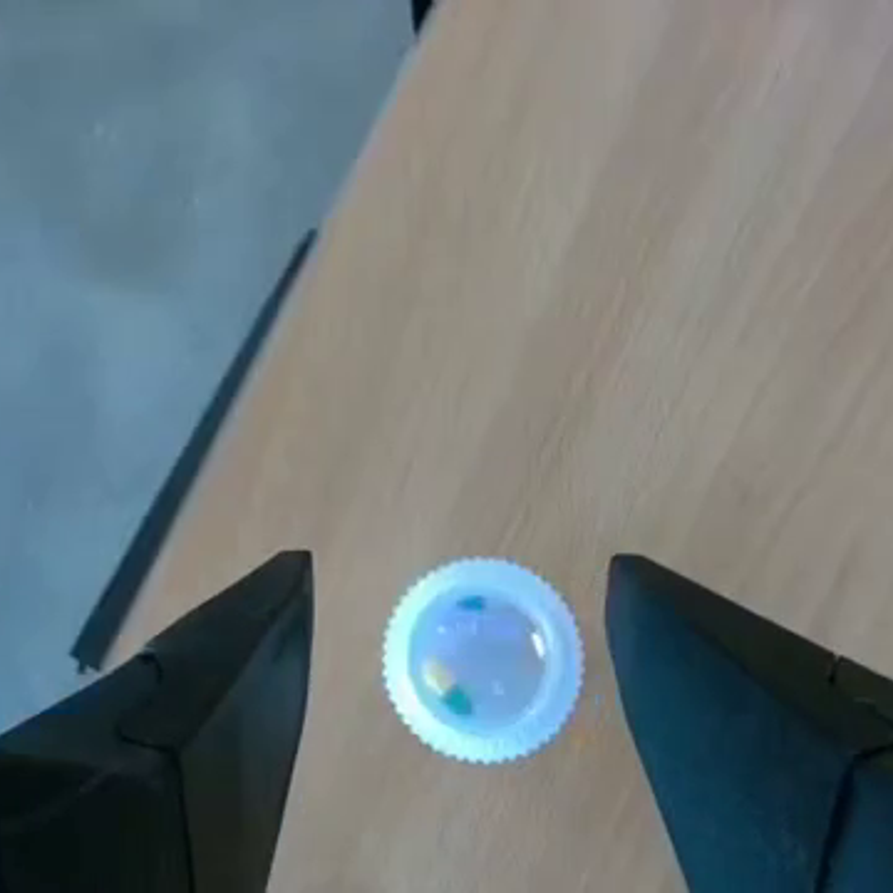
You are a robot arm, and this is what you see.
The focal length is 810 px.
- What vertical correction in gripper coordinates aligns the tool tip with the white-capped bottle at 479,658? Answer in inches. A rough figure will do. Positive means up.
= -2
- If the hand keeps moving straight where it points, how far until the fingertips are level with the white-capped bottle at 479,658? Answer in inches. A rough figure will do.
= 2
